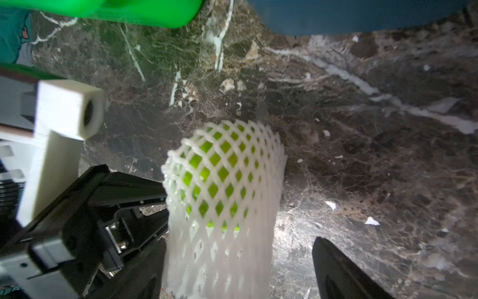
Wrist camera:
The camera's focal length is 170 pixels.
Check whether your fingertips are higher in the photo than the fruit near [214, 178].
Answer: No.
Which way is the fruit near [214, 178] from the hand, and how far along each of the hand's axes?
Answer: Head 1.3 cm to the left, 3.4 cm up and 1.6 cm forward.
